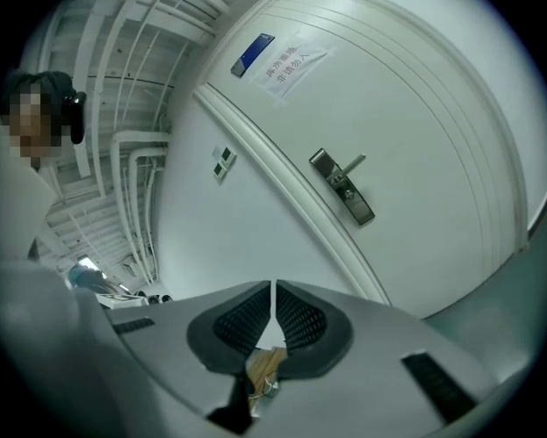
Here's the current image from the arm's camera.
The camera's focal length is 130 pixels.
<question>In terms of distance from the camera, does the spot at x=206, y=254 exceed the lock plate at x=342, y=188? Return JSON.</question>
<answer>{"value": true}</answer>
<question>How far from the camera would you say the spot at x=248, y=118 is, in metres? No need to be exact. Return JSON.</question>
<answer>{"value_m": 0.56}</answer>
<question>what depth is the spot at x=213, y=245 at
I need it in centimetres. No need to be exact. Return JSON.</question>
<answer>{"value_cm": 102}</answer>
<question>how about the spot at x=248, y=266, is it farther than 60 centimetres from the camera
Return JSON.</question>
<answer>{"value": true}</answer>
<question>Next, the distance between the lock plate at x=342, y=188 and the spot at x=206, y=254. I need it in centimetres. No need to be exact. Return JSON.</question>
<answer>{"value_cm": 119}</answer>
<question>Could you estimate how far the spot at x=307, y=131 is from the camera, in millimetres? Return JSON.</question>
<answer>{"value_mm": 462}</answer>
